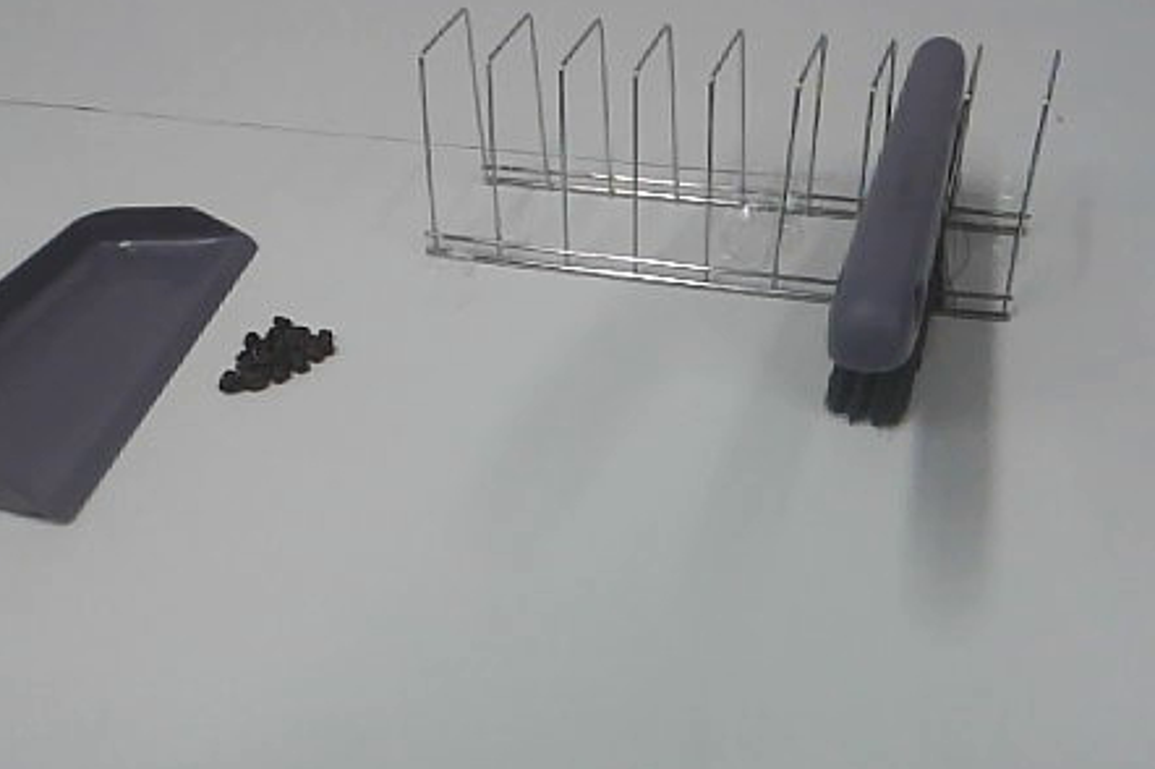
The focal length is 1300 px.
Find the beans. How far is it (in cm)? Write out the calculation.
Position in the image: (280, 354)
Opposite edges: (220, 376), (325, 330)
Span in the image = sqrt((325 - 220)^2 + (376 - 330)^2) = 115 px
Actual span ≈ 5.5 cm
Distance = focal length * actual span / span in the image = 1300 * 5.5 / 115 = 62.2 cm
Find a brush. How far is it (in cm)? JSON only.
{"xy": [892, 207], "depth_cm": 48.2}
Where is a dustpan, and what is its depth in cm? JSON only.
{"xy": [30, 380], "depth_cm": 60.2}
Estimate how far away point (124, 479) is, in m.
0.56
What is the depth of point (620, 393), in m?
0.59
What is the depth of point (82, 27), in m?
0.88
